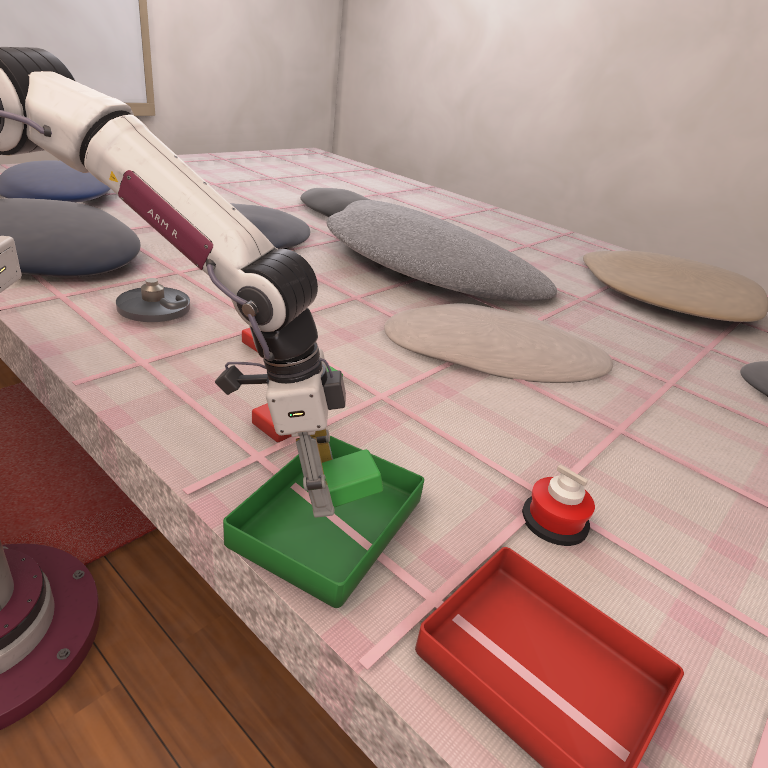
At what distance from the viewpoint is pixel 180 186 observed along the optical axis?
0.574 m

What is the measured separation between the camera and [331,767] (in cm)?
117.0

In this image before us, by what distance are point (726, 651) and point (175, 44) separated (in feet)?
11.211

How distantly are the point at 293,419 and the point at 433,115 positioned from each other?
3.239 meters

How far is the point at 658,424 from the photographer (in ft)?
4.141

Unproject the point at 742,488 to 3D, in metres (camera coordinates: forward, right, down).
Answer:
(1.102, 0.683, 0.199)

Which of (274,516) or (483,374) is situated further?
(483,374)

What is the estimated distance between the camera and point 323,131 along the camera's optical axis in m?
3.927

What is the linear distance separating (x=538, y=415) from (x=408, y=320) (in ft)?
1.409

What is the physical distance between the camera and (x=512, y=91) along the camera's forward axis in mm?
3053

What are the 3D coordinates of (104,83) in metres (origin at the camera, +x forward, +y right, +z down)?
(2.794, -1.350, -1.452)

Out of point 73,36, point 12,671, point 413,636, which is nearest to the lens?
point 413,636

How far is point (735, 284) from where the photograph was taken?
6.245ft

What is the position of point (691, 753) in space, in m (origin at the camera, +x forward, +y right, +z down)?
(0.661, 0.352, 0.422)

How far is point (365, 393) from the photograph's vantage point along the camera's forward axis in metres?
1.222

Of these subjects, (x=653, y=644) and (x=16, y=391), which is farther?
(x=16, y=391)

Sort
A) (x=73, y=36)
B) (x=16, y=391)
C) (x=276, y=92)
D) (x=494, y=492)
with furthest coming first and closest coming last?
1. (x=276, y=92)
2. (x=73, y=36)
3. (x=16, y=391)
4. (x=494, y=492)

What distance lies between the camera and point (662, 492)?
1.062 m

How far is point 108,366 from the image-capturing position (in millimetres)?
1189

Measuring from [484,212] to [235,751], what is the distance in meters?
2.256

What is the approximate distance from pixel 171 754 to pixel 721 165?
9.485 ft

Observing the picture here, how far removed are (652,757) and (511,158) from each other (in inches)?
119.87
